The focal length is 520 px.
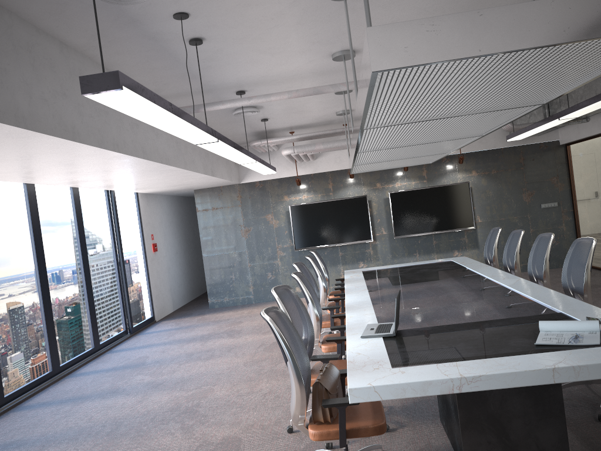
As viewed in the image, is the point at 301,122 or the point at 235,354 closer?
the point at 235,354

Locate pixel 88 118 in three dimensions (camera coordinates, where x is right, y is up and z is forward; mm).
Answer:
(-1821, 917, 4480)

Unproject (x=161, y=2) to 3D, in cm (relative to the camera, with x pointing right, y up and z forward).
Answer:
(-99, 159, 370)

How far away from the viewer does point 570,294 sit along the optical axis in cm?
502

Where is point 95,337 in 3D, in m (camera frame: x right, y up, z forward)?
(-3.14, -1.73, 8.00)

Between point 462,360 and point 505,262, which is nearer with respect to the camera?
point 462,360

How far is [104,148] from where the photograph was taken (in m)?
4.71

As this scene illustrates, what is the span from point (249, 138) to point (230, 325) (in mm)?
3696

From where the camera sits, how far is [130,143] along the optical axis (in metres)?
5.31

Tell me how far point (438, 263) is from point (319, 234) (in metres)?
3.39

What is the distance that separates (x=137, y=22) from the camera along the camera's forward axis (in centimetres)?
400

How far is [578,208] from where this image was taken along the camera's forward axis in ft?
33.4

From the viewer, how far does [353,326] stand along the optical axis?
4.33 metres

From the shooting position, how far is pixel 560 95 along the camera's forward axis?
11.5 feet

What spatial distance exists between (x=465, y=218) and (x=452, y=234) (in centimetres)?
41

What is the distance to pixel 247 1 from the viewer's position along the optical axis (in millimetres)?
3876

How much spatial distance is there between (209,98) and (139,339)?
4402 mm

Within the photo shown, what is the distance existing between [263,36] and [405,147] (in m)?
2.05

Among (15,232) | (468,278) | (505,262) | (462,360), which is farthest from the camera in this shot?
(505,262)

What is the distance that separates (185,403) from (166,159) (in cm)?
289

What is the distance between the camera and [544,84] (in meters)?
3.13

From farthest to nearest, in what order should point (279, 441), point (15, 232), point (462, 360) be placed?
1. point (15, 232)
2. point (279, 441)
3. point (462, 360)

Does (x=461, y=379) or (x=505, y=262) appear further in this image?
(x=505, y=262)
